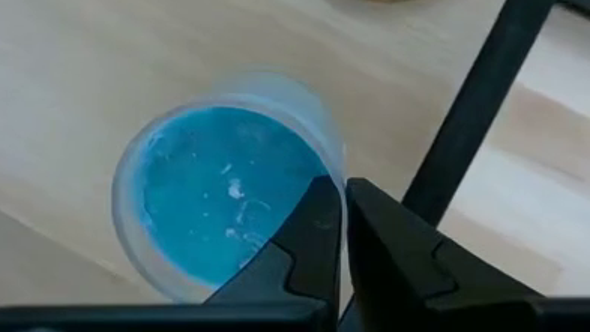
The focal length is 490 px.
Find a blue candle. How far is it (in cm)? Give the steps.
Position in the image: (228, 167)
Edges: (158, 246), (271, 119)
Apparent span = √((271 - 158)² + (246 - 119)²) = 170 px
Physical span ≈ 4.2 cm
Distance from the camera = focal length · physical span / apparent span = 490 · 4.2 / 170 = 12.1 cm
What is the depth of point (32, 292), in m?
0.323
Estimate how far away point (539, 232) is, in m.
0.299
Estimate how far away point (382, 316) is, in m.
0.079
